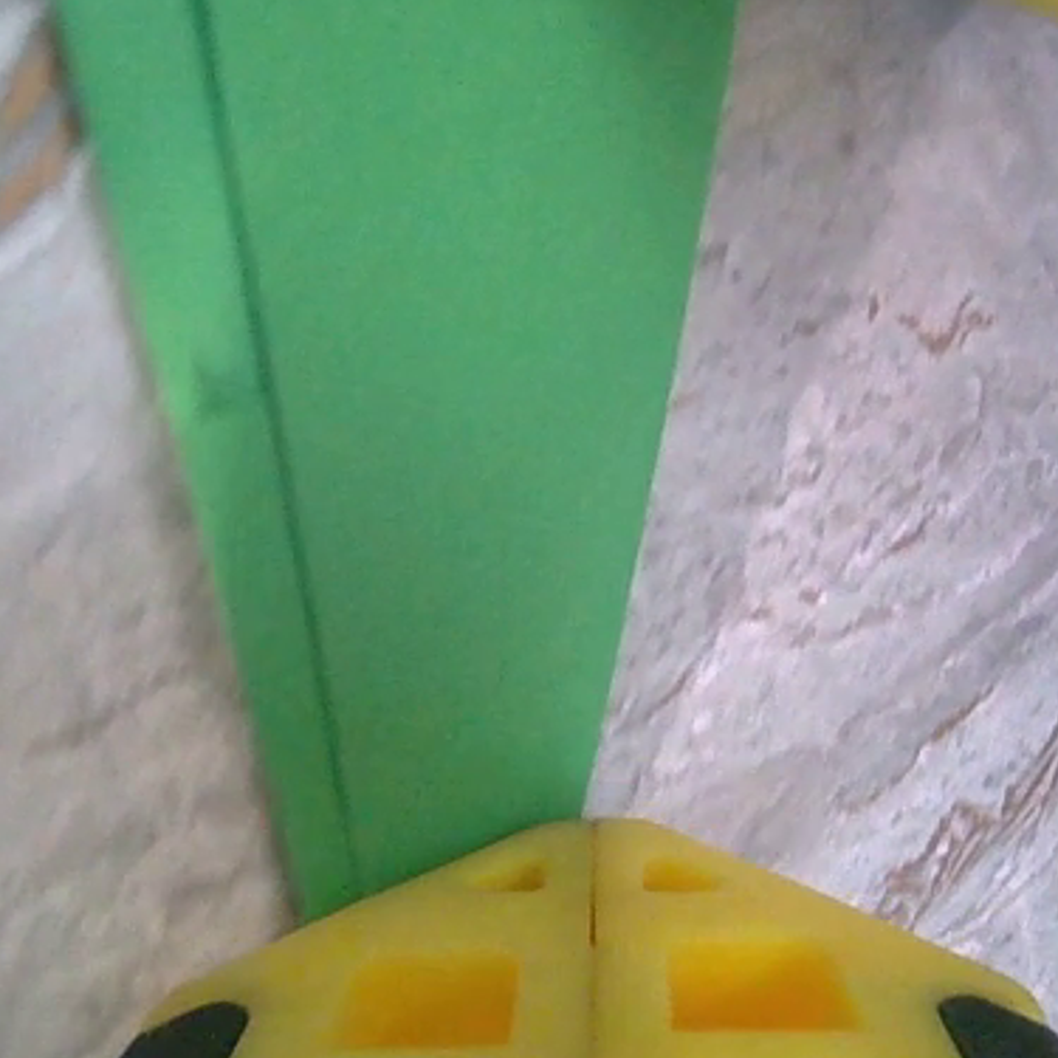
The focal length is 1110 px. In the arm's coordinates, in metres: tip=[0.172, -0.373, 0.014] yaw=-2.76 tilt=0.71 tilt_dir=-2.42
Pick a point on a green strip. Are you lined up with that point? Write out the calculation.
Green strip: at (455, 328)
Going straight down, the gripper lands at: (565, 874)
Error right in the picture ≈ -0.010 m
Error up in the picture ≈ 0.047 m
Picture right, in the arm's axes = (cos(yaw), sin(yaw)) = (cos(-2.76), sin(-2.76)) = (-0.928, -0.372)
Picture up, in the arm's axes = (-sin(yaw), cos(yaw)) = (0.372, -0.928)
Move = error right × picture right + error up × picture up = -0.010 × (-0.928, -0.372) + 0.047 × (0.372, -0.928) = (0.027, -0.040) m
Goal = tip + move = (0.172, -0.373) + (0.027, -0.040) = (0.199, -0.413) m
Length of the move = √(0.027² + (-0.040)²) = 0.048 m
Lined up (within 0.02 m)? 0.048 ≥ 0.02, so no
